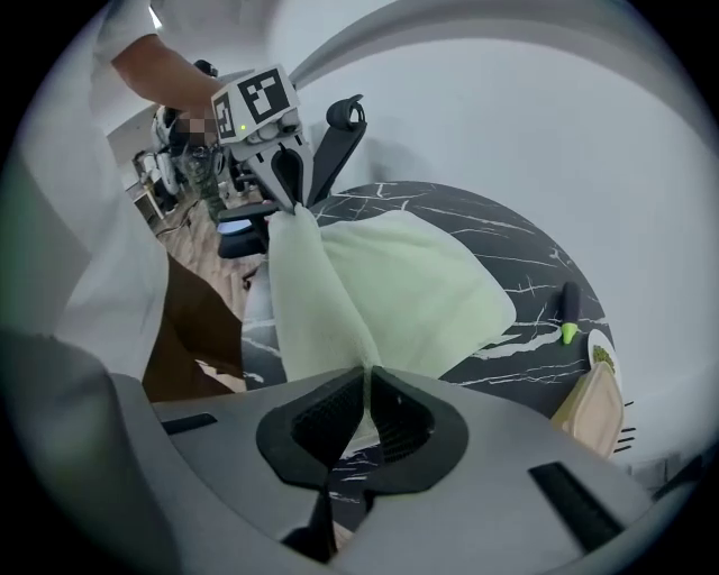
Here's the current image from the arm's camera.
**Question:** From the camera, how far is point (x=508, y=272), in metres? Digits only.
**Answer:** 0.26

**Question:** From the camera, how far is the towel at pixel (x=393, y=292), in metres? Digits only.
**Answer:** 0.22

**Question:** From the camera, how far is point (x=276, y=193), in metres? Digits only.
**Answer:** 0.20

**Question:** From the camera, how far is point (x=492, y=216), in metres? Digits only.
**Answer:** 0.39

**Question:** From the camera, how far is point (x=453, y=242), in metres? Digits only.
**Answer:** 0.28

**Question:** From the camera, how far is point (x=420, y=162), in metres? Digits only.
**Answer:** 0.69

